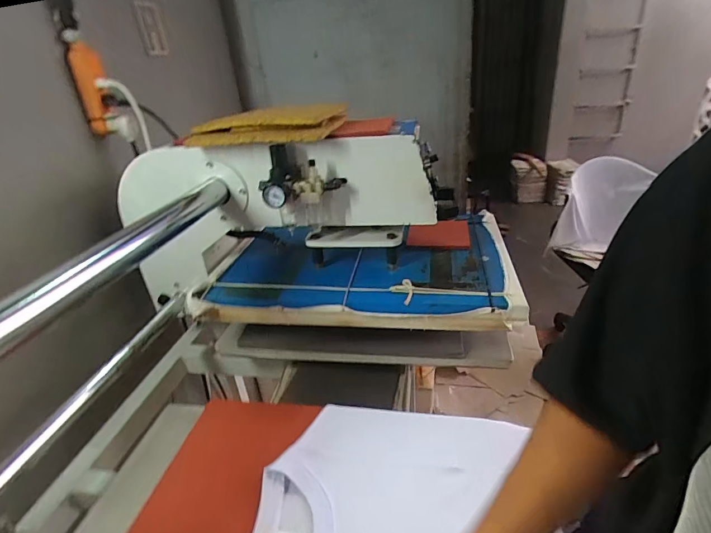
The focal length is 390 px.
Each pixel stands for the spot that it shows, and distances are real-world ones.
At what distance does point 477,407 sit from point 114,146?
157.6 cm

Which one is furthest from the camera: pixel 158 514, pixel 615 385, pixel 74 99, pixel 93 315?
pixel 93 315

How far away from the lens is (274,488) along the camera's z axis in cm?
50.0

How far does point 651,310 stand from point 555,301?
6.673 ft

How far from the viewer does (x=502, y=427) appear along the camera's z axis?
1.848ft

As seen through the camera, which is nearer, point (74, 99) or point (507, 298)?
point (507, 298)

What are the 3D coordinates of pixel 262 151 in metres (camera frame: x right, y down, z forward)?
(-0.160, -0.199, 0.674)

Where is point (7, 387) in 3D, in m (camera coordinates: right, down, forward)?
(-0.754, 0.262, 0.844)

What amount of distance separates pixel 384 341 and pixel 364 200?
265 millimetres

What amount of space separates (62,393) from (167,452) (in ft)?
1.67

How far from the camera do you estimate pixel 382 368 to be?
2.606 feet

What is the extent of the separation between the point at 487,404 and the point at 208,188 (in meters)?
1.46

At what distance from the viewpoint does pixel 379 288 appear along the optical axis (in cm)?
70.3

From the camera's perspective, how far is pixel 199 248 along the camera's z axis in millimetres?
818

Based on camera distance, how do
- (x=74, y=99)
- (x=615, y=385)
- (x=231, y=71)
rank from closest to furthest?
1. (x=615, y=385)
2. (x=74, y=99)
3. (x=231, y=71)

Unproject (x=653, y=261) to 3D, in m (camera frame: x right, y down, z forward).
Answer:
(0.207, -0.004, 0.271)

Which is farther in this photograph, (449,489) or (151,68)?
(151,68)

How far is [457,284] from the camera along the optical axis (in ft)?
2.27

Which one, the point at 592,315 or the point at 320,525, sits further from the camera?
the point at 320,525

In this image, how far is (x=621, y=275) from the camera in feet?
0.92

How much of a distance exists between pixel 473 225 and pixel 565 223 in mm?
1064

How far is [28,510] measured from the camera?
0.63 meters

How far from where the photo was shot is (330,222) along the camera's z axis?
729 mm
